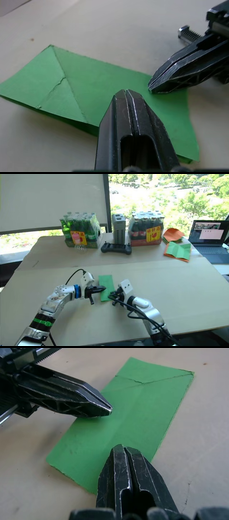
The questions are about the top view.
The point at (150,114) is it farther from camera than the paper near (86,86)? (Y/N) N
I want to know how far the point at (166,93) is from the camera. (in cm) Estimated at 12.2 cm.
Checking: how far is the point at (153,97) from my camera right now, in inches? Estimated at 4.6 in.
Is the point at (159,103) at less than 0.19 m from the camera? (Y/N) Y
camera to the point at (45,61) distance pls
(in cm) The depth is 12.0 cm.
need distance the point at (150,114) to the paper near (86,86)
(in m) Just about 0.059 m.
